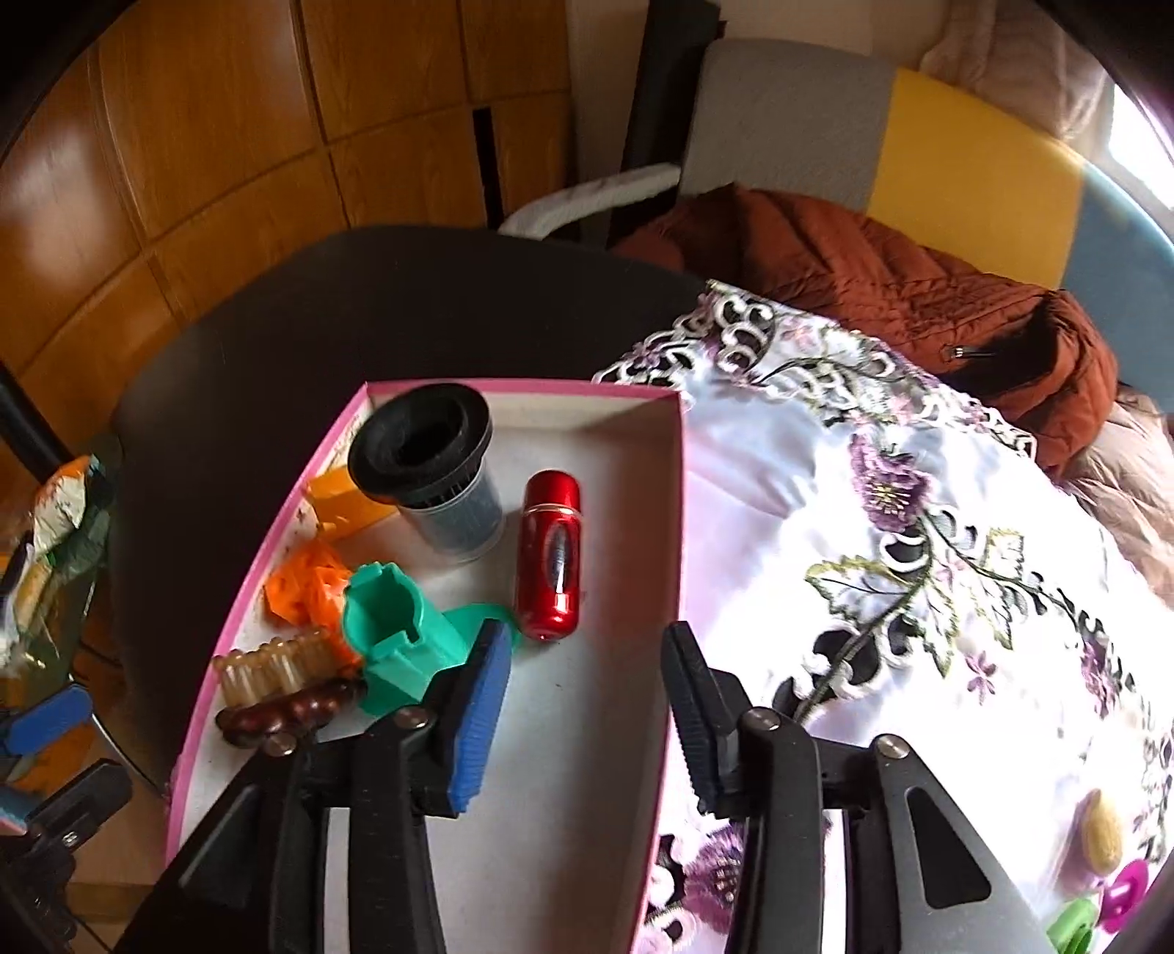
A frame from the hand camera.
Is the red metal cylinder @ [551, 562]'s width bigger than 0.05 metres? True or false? False.
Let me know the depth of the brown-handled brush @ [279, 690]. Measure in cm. Around 11.5 centimetres.
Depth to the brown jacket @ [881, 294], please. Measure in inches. Around 16.7 inches.
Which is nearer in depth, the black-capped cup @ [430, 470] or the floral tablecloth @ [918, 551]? The black-capped cup.
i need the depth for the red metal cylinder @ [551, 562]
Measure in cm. Around 17.0 centimetres.
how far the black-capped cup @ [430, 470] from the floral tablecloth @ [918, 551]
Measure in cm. Around 23.5 centimetres.
